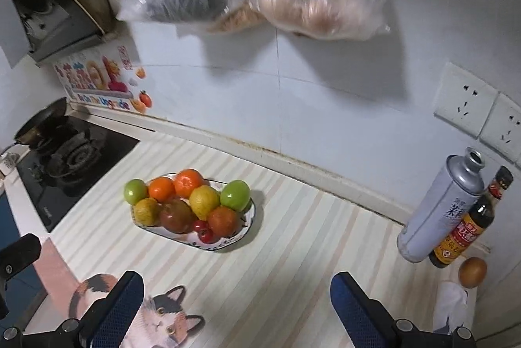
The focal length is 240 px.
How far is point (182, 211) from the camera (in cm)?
44.6
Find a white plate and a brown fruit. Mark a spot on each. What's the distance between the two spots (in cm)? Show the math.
White plate: at (247, 216), depth ≈ 46.1 cm
Brown fruit: at (223, 220), depth ≈ 42.3 cm
Difference across the image ≈ 4.4 cm
Depth difference = 46.1 - 42.3 = 3.8 cm
Distance = sqrt(difference across the image^2 + depth difference^2) = sqrt(4.4^2 + 3.8^2) = 5.8 cm
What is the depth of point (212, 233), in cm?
43.8
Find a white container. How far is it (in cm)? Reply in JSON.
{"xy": [426, 225], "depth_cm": 30.4}
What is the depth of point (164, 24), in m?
0.395
